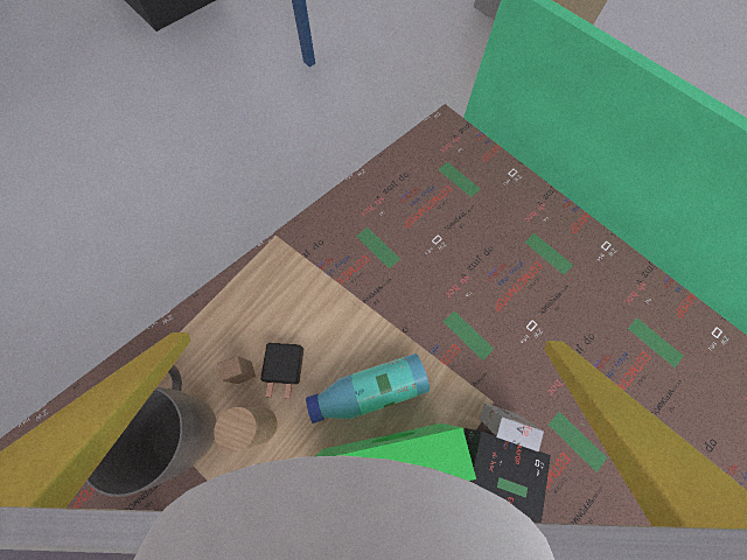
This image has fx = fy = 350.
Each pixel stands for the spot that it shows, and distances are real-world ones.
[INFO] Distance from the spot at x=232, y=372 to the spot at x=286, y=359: 62 millimetres
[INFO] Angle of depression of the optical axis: 70 degrees
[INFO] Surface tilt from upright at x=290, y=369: 88 degrees
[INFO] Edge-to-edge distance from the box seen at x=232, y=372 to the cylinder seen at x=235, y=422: 36 millimetres
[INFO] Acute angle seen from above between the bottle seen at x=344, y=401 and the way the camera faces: 71 degrees
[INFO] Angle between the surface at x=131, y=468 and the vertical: 5 degrees
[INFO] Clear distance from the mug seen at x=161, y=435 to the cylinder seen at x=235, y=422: 22 millimetres
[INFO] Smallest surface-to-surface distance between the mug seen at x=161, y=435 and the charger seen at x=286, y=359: 61 millimetres
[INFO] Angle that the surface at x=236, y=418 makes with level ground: 0 degrees
